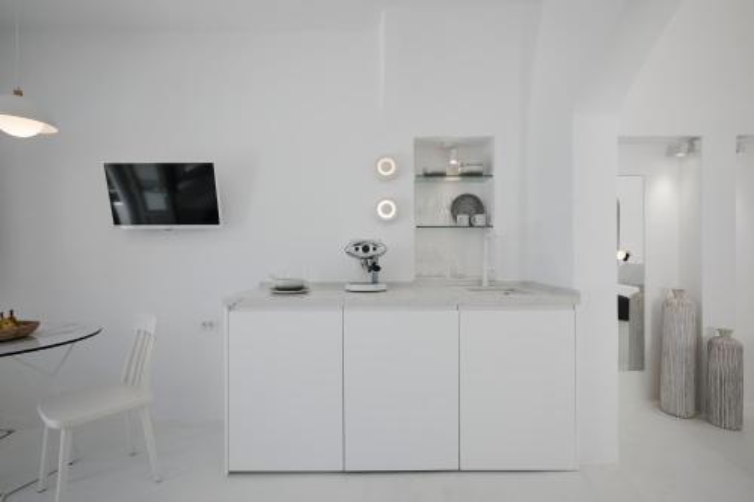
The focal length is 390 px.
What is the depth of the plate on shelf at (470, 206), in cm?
305.5
